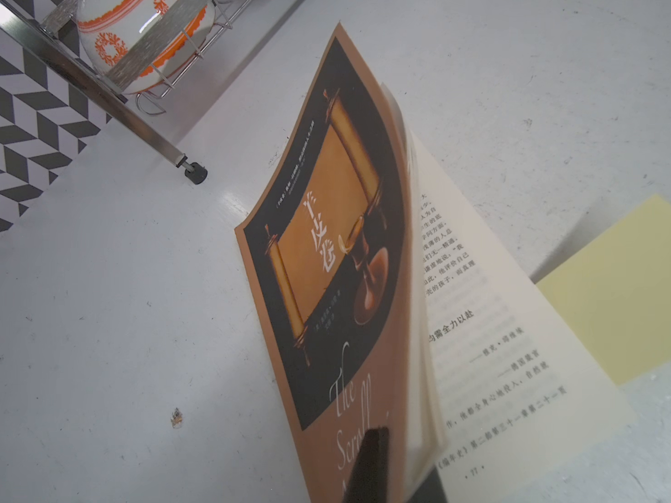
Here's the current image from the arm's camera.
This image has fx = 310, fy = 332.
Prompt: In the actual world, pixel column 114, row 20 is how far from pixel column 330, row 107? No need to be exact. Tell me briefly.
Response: Roughly 171 mm.

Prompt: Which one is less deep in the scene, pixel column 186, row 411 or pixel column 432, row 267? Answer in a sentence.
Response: Pixel column 432, row 267 is nearer.

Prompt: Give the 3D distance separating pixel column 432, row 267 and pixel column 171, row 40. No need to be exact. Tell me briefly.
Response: Around 241 mm, point to point.

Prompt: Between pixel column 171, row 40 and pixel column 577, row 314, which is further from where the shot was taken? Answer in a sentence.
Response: Pixel column 171, row 40 lies farther out.

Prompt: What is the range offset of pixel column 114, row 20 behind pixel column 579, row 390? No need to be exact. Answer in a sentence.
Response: That's about 109 mm.

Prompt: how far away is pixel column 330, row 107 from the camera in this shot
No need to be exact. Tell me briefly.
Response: Estimated at 215 mm.

